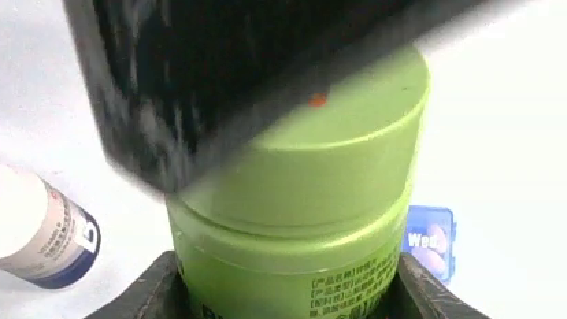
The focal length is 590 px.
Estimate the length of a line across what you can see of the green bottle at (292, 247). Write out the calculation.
Real span ≈ 4.5 cm
Endpoints: (170, 223), (396, 268)
Span in pixels = √((396 − 170)² + (268 − 223)²) = 230 px
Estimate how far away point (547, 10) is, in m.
0.361
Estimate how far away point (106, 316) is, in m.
0.100
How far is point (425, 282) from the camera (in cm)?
12.0
